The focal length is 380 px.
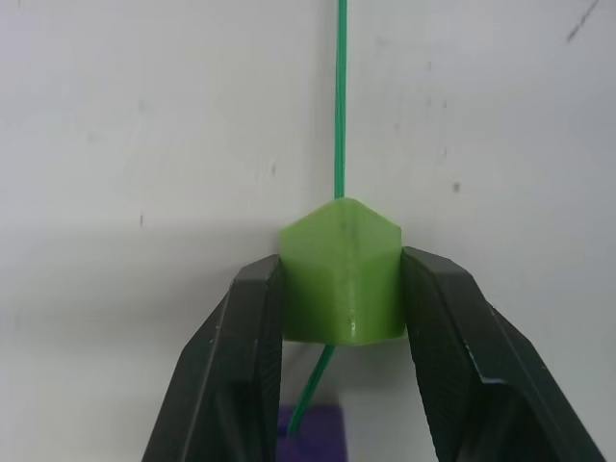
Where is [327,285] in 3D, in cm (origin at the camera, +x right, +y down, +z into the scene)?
(0.4, 1.2, 8.5)

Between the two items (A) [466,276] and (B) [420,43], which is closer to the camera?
(A) [466,276]

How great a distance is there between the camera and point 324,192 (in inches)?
4.13

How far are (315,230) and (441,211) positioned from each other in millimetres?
39

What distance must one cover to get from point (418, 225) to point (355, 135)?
3.1 cm

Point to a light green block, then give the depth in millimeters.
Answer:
(341, 269), 83 millimeters

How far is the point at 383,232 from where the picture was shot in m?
0.093

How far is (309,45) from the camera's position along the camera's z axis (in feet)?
0.356

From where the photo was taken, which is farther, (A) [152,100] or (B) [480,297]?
(A) [152,100]

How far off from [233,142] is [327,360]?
65 mm

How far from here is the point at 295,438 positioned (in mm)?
89

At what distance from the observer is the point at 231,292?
0.239 feet

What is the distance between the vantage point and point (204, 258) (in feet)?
0.342

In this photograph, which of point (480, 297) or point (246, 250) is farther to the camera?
point (246, 250)

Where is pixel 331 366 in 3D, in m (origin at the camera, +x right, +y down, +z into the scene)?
(0.006, 0.035, 0.097)

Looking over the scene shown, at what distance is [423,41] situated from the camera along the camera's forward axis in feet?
0.358

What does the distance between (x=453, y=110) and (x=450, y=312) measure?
6.6cm

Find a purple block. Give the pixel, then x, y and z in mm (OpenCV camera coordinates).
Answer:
(314, 429), at (1, 48, 90)

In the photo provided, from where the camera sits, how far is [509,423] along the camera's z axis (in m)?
0.059
